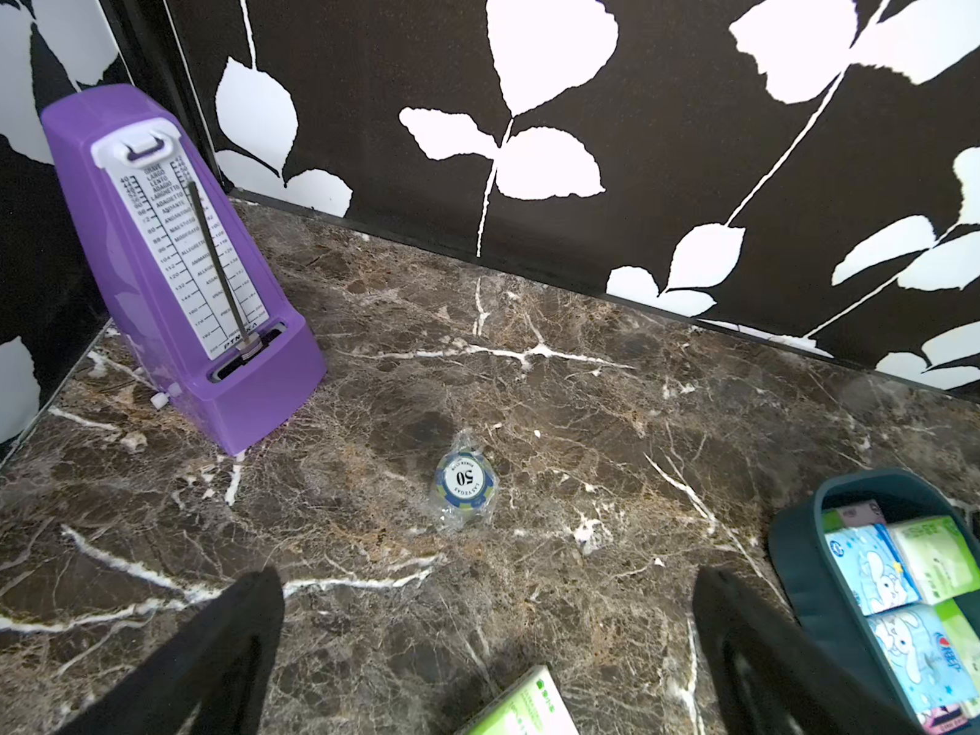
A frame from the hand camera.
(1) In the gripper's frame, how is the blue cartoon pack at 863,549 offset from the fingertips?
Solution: In the gripper frame, the offset from the fingertips to the blue cartoon pack at 863,549 is 28.3 cm to the right, 17.9 cm down and 15.7 cm forward.
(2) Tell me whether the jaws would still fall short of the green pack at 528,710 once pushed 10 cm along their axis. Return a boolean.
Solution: False
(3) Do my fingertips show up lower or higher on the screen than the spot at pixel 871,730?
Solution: The fingertips are higher in the image.
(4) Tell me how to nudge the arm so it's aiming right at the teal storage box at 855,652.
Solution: Roughly 25.2 cm to the right and 21.6 cm down.
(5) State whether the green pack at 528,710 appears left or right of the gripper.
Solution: Should be right.
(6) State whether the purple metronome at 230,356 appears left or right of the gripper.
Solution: I'm going with left.
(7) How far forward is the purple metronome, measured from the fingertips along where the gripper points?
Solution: Something like 17.0 cm.
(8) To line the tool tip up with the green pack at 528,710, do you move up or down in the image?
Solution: The gripper should go down.
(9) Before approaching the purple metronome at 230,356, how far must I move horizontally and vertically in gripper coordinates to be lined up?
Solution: The sideways and vertical offset from the gripper's axis to the purple metronome at 230,356 is 16.8 cm to the left and 2.9 cm down.
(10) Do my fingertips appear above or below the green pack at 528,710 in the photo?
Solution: In the photo, the fingertips are above the green pack at 528,710.
